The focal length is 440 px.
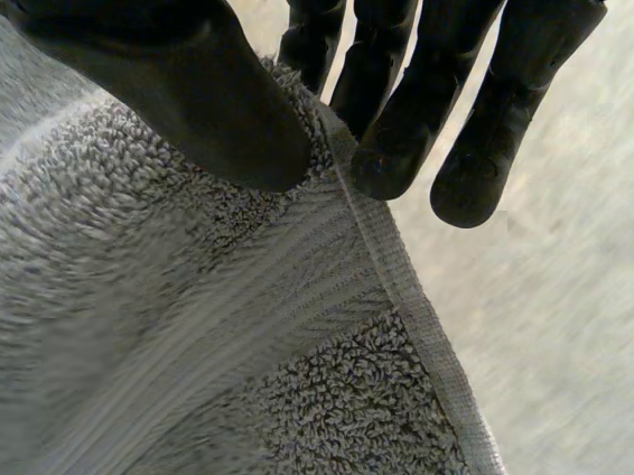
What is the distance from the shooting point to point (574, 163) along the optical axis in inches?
24.90

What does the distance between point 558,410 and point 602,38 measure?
550mm

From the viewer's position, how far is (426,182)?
69.1 centimetres

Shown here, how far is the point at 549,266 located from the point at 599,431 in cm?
22.2

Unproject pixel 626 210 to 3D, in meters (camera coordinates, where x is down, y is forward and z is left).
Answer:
(-0.038, 0.601, -0.431)

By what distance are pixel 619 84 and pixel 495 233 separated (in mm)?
286

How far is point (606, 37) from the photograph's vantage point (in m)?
0.647

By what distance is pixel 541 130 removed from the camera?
0.653 meters

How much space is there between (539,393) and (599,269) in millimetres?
190

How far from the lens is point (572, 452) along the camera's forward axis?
1.892ft

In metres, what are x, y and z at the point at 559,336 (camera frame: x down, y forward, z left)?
(0.136, 0.601, -0.334)

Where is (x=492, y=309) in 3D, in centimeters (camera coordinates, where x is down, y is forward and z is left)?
(10.4, 63.3, -25.3)

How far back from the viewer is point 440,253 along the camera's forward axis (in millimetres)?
666

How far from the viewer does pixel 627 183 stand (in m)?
0.606

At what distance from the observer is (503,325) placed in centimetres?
62.5

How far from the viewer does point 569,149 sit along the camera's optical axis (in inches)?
25.09

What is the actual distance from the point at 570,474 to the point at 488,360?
0.169 m

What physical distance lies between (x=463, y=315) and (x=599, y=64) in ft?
1.413
